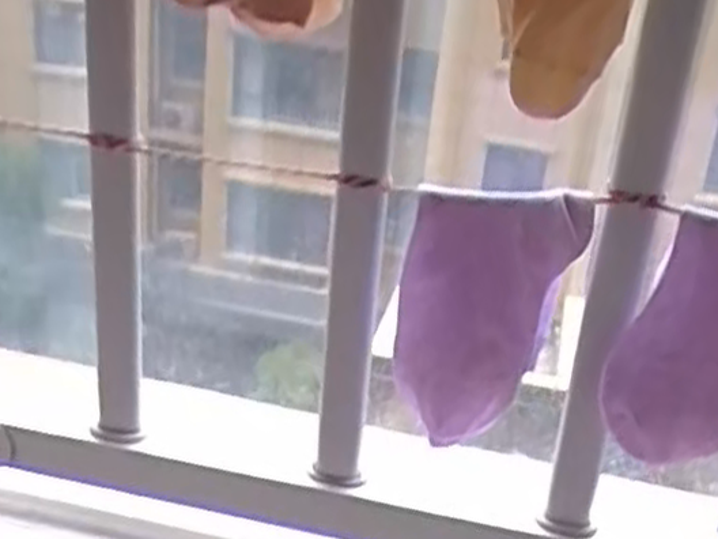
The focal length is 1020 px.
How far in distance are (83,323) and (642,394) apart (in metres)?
0.539

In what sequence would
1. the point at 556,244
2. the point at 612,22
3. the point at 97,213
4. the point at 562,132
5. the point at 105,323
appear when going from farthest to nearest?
the point at 105,323
the point at 562,132
the point at 97,213
the point at 556,244
the point at 612,22

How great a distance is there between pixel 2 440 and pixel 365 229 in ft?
0.799

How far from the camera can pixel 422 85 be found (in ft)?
2.107

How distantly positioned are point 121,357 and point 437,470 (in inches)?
12.96

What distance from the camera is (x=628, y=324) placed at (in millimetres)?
464

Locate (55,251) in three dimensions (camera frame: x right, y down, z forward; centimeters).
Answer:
(-21.7, -1.3, 73.4)

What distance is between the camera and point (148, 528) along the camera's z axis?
27.36 inches

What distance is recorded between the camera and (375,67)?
0.450 meters

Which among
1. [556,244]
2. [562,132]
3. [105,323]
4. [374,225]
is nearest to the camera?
[556,244]

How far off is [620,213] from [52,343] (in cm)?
58.8

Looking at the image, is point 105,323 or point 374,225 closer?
point 374,225

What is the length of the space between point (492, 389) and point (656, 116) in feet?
0.493

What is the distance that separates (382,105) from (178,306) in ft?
0.880

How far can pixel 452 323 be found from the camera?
0.480 meters

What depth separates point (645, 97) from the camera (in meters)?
0.428

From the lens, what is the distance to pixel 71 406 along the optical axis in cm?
101.3

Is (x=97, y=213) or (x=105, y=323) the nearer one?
(x=97, y=213)

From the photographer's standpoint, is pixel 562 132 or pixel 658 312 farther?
pixel 562 132

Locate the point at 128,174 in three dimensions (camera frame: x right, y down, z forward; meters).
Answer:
(-0.119, -0.049, 0.530)

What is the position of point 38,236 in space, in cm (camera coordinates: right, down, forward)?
(-22.3, -2.3, 71.6)

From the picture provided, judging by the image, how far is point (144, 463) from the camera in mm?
572

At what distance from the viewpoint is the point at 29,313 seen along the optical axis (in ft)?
2.750
